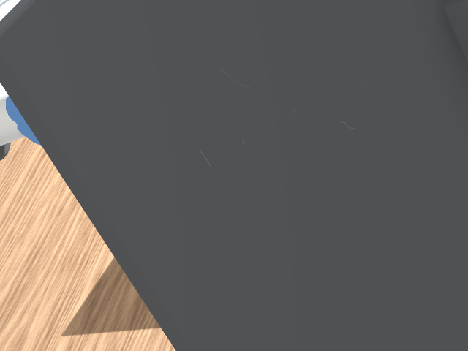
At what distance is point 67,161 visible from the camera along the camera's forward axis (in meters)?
0.439

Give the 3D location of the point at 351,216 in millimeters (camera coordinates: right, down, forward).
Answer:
(51, 18, 570)

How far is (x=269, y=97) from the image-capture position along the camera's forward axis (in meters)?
0.531

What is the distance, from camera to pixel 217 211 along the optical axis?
0.497 m

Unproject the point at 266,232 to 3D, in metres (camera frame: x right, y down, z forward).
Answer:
(0.013, 0.023, 0.520)

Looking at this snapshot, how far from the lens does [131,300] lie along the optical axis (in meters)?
1.135

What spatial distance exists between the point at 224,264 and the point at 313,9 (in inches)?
5.08

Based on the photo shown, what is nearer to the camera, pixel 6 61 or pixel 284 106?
pixel 6 61

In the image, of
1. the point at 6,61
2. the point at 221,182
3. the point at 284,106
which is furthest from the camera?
the point at 284,106

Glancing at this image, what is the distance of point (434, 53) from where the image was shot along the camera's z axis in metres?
0.644

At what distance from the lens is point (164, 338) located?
41.87 inches

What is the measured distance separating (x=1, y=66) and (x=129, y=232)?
0.249 ft

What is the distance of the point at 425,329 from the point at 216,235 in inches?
6.19

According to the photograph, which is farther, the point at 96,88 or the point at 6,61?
the point at 96,88

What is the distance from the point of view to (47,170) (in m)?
1.449

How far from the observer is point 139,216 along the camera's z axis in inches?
18.21

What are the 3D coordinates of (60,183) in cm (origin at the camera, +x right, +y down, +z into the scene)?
(-18.5, 0.8, 140.4)

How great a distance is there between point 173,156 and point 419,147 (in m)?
0.180

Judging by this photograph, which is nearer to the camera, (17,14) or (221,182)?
(17,14)

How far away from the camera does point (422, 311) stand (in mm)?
610

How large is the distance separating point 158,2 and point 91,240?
0.797 m

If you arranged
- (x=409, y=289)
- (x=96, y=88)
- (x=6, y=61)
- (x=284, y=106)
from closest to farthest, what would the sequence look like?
(x=6, y=61), (x=96, y=88), (x=284, y=106), (x=409, y=289)

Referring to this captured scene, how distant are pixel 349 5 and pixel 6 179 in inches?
37.40
